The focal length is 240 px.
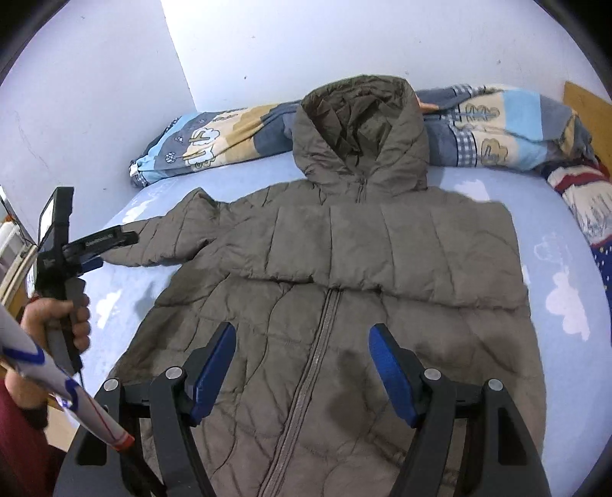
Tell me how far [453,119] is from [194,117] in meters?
1.013

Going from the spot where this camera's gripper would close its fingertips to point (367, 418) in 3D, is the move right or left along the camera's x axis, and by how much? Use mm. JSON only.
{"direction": "right", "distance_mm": 55}

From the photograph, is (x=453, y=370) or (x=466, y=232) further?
(x=466, y=232)

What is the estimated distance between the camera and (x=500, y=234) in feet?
0.763

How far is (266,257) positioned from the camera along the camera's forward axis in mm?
273

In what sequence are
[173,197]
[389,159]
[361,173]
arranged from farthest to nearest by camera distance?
[173,197] → [361,173] → [389,159]

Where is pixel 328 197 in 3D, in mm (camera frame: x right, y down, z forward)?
(46, -115, 395)

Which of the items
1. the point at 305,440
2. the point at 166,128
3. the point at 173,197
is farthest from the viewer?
the point at 166,128

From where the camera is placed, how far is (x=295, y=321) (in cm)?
24.2

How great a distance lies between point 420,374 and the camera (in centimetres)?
7.1

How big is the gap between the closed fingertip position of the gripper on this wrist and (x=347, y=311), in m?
0.121

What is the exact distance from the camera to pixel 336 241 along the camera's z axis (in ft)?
0.915

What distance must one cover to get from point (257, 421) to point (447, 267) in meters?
0.257

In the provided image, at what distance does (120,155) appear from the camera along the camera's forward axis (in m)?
0.687

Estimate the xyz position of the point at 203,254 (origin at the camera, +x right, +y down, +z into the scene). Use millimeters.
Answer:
(-157, -16, 352)

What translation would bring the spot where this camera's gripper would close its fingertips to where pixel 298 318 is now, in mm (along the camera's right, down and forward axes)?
(-4, 21, 115)

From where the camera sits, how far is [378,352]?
0.329ft

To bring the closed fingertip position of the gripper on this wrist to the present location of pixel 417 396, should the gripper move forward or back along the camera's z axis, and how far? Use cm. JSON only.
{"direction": "back", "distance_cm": 6.6}

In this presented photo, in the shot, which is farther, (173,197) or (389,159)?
(173,197)

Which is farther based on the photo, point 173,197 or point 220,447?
point 173,197

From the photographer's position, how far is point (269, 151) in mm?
631

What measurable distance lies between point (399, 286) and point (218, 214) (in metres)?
0.341

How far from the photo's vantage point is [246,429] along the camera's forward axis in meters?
0.173

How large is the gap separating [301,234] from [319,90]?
0.338 m

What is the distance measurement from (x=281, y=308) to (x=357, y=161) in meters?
0.396

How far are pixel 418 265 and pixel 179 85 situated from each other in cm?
137.9

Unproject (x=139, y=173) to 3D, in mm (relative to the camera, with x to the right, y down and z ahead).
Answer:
(-654, -365, 726)
